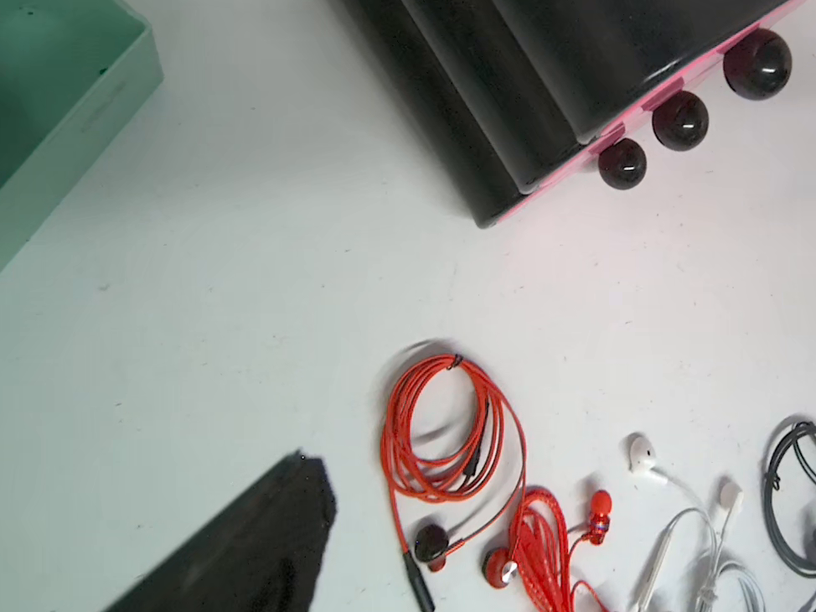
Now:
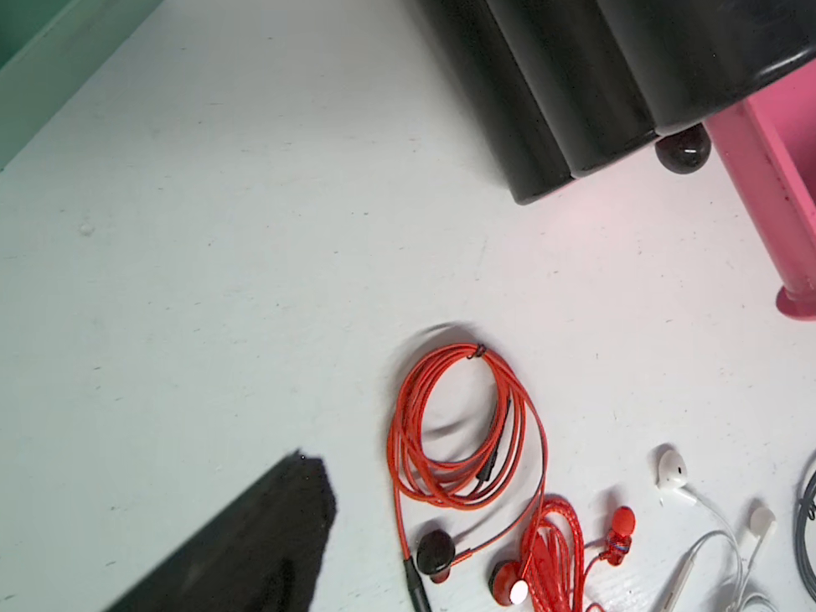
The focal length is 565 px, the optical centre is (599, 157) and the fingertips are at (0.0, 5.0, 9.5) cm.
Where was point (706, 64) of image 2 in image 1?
[604, 81]
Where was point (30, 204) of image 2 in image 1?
[55, 267]
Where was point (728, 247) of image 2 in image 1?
[676, 252]
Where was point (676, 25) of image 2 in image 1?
[578, 54]
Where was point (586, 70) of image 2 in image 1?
[523, 103]
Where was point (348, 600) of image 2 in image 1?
[353, 595]
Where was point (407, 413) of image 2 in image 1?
[397, 420]
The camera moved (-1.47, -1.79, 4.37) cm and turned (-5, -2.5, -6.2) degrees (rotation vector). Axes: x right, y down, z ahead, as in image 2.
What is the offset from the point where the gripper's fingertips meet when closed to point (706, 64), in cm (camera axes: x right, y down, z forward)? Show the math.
In image 1: (604, 81)
Lens distortion: small
Corrected for the turn = (604, 81) rotated by (5, 2.5, 6.2) degrees = (640, 32)
Disparity in x = 640 - 706 = -66 px
Pixels from centre = 640 - 599 = 41 px
Depth = (focal length * move right - pixels from centre * move ahead) / disparity = (565 * (-1.47) - 41 * 4.37) / (-66) = (-830.55 - 179.17) / (-66) = -1009.72 / (-66) = 15.3 cm
Right of the camera = (x - centre x) * depth / focal length = (706 - 599) * 15.3 / 565 = 2.9 cm
Down from the camera = (y - centre y) * depth / focal length = (64 - 157) * 15.3 / 565 = -2.5 cm
Offset = (right, down, depth) - fingertips = (2.9, -2.5, 15.3) - (0.0, 5.0, 9.5) = (2.9, -7.5, 5.8) cm
Is that point where the fingertips would close? no
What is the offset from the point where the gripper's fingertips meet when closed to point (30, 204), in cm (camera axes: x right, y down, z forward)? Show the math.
In image 1: (55, 267)
Lens distortion: small
Corrected for the turn = (55, 267) rotated by (5, 2.5, 6.2) degrees = (99, 158)
Disparity in x = 99 - 30 = 69 px
Pixels from centre = 99 - 599 = -500 px
Depth = (focal length * move right - pixels from centre * move ahead) / disparity = (565 * (-1.47) - (-500) * 4.37) / 69 = (-830.55 - (-2185)) / 69 = 1354.45 / 69 = 19.6 cm
Right of the camera = (x - centre x) * depth / focal length = (30 - 599) * 19.6 / 565 = -19.7 cm
Down from the camera = (y - centre y) * depth / focal length = (204 - 157) * 19.6 / 565 = 1.6 cm
Offset = (right, down, depth) - fingertips = (-19.7, 1.6, 19.6) - (0.0, 5.0, 9.5) = (-19.7, -3.4, 10.1) cm
Is that point where the fingertips would close? no
